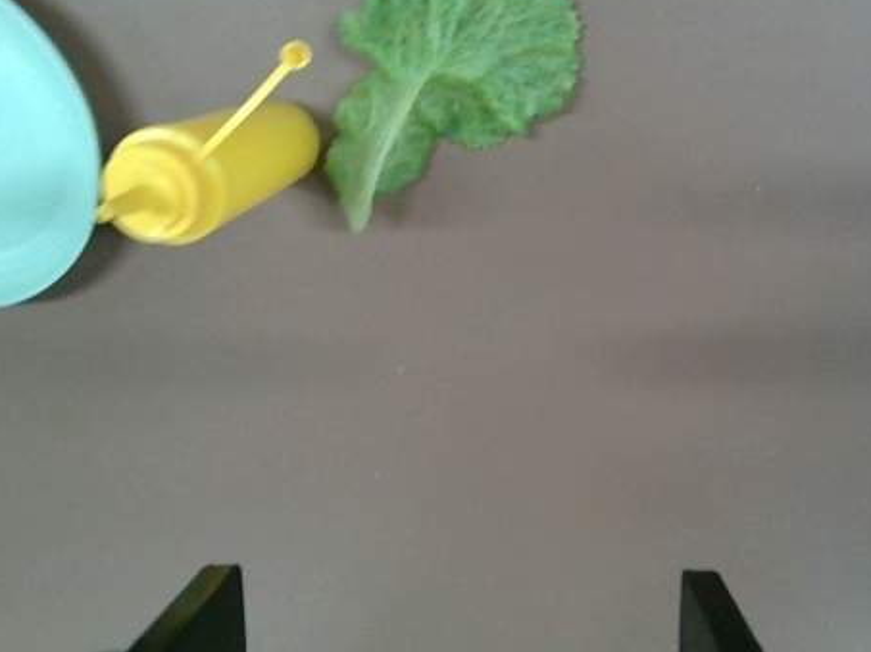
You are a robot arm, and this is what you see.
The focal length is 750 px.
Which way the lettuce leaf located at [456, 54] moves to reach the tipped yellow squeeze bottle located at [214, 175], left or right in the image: left.
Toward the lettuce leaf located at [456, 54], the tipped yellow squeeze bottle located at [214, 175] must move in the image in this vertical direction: up.
